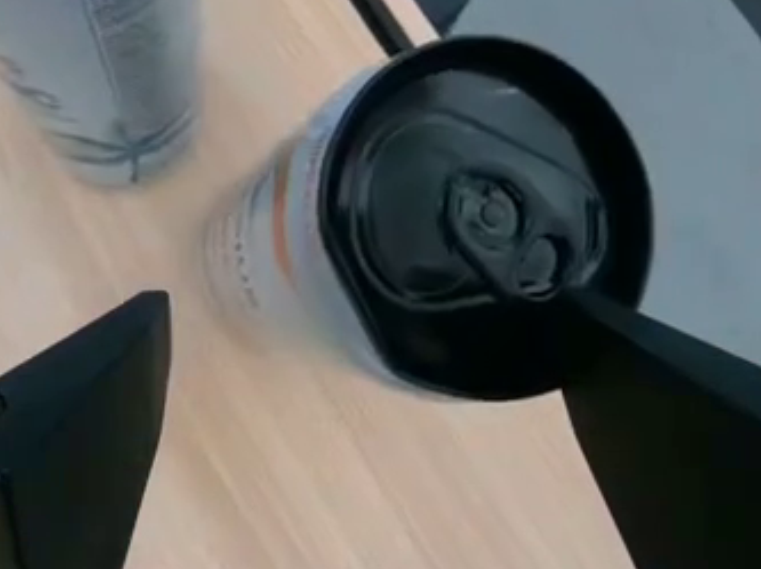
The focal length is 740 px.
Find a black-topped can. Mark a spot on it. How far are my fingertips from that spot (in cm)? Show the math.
Where the fingertips would meet: at (375, 316), depth ≈ 10.9 cm
Black-topped can: at (451, 199), depth ≈ 10.8 cm
Forward = object depth - fingertip depth = 10.8 - 10.9 = -0.1 cm
Right of the fingertips ≈ 1.1 cm
Down from the fingertips ≈ -1.7 cm
Total distance = √(forward² + right² + down²) = √((-0.1)² + 1.1² + (-1.7)²) = 2.0 cm
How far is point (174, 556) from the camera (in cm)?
23.9
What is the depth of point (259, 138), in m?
0.27
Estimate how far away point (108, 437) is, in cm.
7.8
